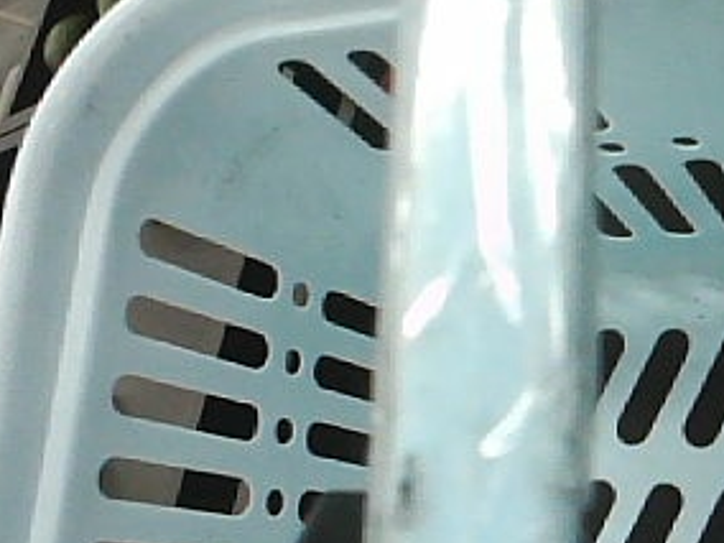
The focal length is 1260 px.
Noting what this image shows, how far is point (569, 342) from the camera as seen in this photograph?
0.273 feet

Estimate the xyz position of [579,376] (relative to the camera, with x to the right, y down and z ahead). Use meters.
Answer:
(0.014, 0.007, 0.083)

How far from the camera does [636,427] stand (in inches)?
13.02

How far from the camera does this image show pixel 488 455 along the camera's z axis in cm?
8.1

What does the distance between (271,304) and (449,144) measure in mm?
211

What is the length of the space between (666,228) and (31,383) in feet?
0.52

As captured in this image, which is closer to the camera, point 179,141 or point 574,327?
point 574,327

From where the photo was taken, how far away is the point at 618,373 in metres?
0.34

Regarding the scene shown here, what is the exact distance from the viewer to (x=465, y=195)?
86mm

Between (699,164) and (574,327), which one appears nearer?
(574,327)

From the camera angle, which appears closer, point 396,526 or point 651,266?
point 396,526

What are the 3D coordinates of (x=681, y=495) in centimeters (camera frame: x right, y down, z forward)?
(8.1, 5.7, 31.9)

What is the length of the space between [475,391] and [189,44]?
17.1cm

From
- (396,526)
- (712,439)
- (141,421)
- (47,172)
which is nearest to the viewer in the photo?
(396,526)

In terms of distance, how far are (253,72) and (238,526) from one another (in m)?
0.11

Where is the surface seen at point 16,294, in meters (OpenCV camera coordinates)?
(-0.061, 0.004, 0.229)

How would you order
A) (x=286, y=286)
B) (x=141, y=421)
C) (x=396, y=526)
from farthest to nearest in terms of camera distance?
1. (x=286, y=286)
2. (x=141, y=421)
3. (x=396, y=526)

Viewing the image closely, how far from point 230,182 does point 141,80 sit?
1.31 inches

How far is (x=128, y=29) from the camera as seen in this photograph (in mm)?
237

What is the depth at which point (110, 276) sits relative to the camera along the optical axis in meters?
0.24

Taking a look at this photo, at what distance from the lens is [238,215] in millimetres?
273

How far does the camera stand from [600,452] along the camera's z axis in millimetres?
332

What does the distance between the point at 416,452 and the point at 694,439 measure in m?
0.26
